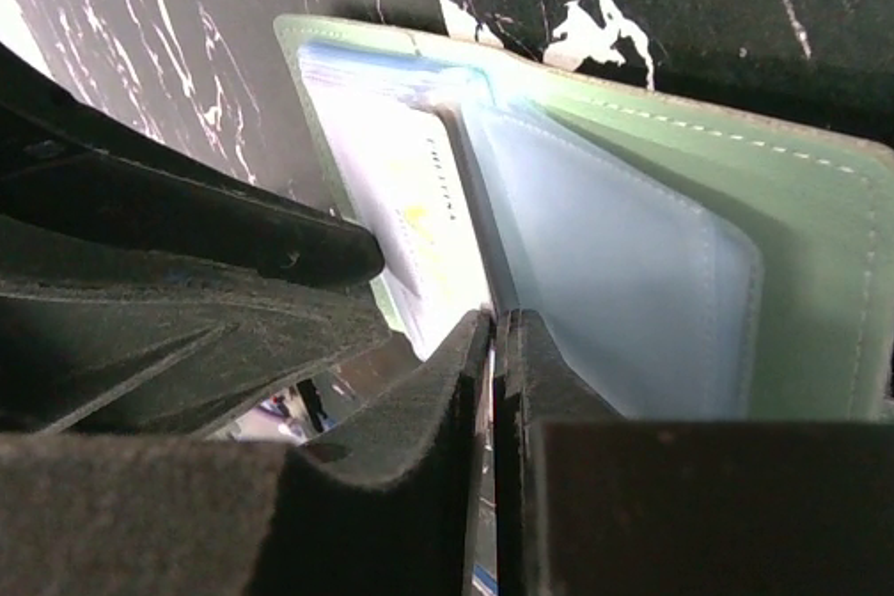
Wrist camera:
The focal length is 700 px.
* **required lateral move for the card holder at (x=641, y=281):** right
